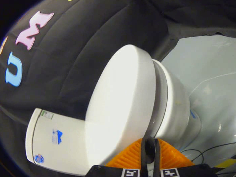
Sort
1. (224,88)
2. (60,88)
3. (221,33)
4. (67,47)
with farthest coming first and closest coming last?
(60,88) → (67,47) → (221,33) → (224,88)

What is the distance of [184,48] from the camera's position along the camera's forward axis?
0.618 metres

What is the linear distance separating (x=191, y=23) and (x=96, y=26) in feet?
2.187

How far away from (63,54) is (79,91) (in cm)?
37.4

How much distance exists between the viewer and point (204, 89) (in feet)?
1.265

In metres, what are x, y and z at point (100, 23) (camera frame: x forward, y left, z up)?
(0.638, 0.165, 0.517)

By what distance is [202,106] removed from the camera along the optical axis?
1.183ft

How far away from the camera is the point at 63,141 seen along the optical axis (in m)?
0.391

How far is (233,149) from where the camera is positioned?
0.149m

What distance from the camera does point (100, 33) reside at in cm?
68.4

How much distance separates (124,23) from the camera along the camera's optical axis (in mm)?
668

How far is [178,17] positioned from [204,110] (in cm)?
75.3

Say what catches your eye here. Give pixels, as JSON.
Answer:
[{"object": "bowl", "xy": [173, 109]}, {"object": "toilet lid", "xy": [121, 102]}]

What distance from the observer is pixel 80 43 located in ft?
2.272

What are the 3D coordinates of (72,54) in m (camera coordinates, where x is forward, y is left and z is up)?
(0.725, 0.351, 0.279)

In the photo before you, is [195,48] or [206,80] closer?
[206,80]

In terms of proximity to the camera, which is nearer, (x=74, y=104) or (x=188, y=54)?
(x=188, y=54)

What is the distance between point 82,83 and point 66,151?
24.03 inches
